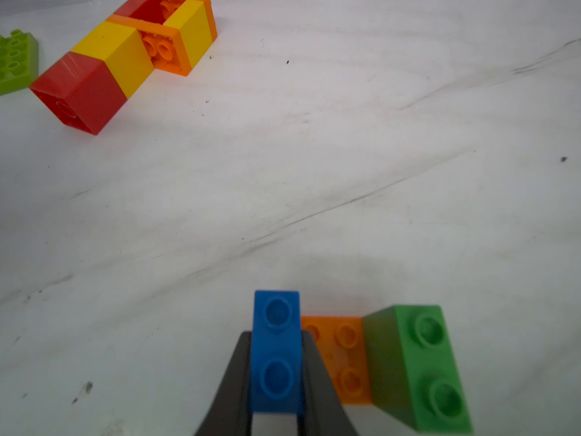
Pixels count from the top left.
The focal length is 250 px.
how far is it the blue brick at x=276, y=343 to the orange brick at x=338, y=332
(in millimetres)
37 mm
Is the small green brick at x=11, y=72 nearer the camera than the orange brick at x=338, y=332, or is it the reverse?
The orange brick
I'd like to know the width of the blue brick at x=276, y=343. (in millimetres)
15 mm
